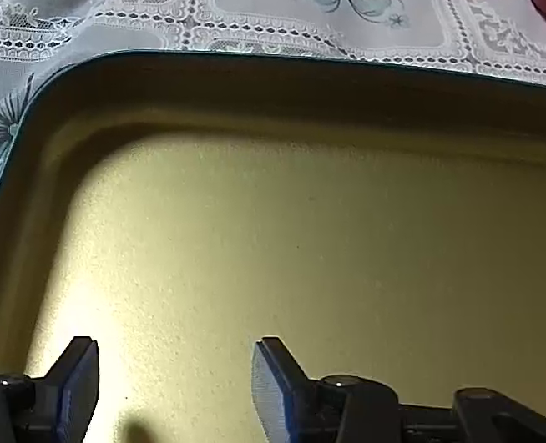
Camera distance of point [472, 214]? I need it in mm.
It's about 238 mm away.

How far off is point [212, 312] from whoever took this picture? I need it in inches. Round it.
About 8 in from the camera.

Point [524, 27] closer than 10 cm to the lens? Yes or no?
no

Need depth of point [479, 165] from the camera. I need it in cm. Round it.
Somewhere near 25 cm.

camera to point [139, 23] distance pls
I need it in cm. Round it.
Point [139, 23] sits about 26 cm away.

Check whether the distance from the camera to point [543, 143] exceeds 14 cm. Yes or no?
yes

